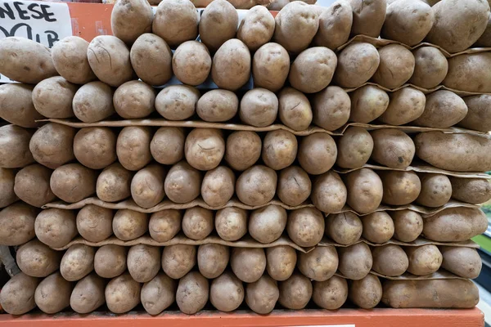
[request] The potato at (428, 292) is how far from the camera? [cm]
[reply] 48.1
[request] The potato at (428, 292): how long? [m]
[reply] 0.145
